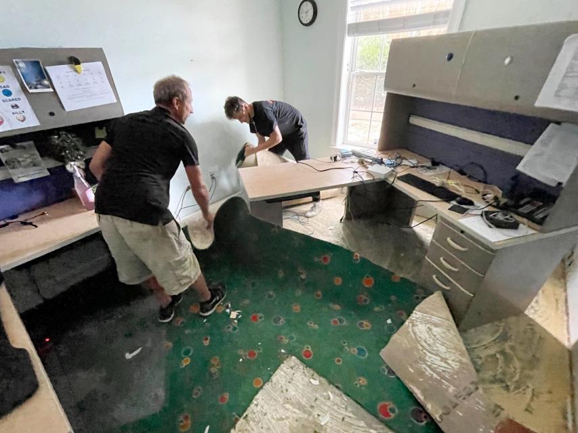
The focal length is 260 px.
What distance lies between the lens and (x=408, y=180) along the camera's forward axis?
1.87 metres

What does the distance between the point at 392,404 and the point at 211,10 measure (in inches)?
126

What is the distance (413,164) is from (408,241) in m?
0.75

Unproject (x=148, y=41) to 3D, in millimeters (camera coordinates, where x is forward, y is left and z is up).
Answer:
(1959, 1097, 1359)

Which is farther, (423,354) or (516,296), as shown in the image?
(516,296)

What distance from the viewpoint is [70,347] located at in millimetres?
1568

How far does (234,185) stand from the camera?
10.6 feet

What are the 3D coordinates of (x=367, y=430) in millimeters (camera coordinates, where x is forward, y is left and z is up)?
(1193, -358, -985)

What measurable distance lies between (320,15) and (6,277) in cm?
346

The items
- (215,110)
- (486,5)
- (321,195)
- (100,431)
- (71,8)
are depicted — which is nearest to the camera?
(100,431)

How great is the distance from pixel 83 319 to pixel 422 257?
2.65m

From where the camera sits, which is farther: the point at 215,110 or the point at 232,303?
the point at 215,110

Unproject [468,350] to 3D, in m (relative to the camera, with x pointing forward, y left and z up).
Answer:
(1.54, -1.05, -0.79)

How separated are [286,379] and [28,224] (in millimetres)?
1769

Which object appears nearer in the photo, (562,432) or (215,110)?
(562,432)

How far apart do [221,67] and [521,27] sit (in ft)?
7.48

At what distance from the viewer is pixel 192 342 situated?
5.22 feet

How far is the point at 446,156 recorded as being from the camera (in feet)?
6.89

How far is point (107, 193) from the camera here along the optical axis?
4.09 ft

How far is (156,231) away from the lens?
1330 millimetres

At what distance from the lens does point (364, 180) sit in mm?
1950

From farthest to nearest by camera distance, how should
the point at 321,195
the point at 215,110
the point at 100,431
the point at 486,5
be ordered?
the point at 321,195
the point at 215,110
the point at 486,5
the point at 100,431

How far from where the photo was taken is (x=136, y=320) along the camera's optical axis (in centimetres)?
173
